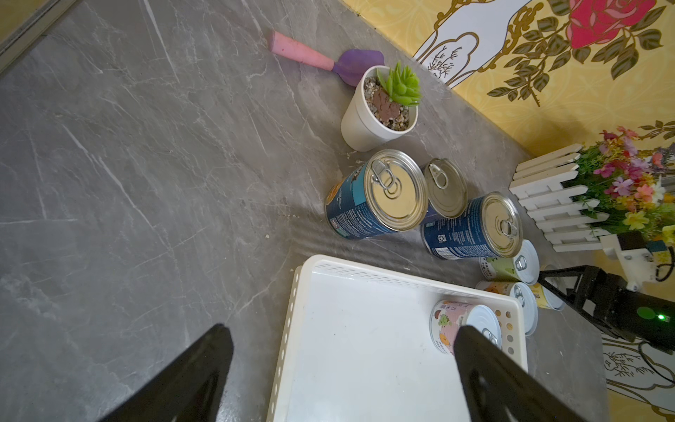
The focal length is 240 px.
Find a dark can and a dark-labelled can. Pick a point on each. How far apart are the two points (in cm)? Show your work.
Dark can: at (446, 182), depth: about 29.7 cm
Dark-labelled can: at (483, 233), depth: about 30.4 cm
Difference in the image plane: about 8.0 cm
Depth difference = 30.4 - 29.7 = 0.7 cm
Distance = sqrt(difference in the image plane^2 + depth difference^2) = sqrt(8.0^2 + 0.7^2) = 8.0 cm
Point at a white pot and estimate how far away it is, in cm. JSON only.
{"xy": [366, 134], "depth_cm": 32.5}
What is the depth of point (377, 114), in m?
0.311
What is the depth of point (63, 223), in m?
0.217
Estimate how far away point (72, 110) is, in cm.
23.7
